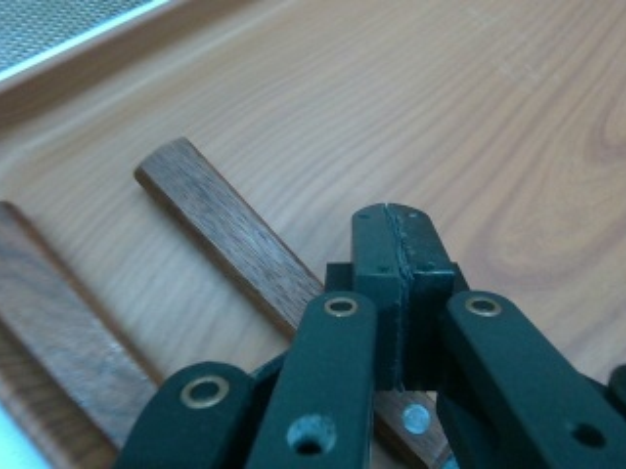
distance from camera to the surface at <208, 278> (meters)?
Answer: 0.108 meters.
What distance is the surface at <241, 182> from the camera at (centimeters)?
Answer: 11.9 centimeters.
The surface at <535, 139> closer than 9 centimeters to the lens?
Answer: No.
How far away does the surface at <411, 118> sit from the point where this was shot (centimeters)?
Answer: 13.6 centimeters.
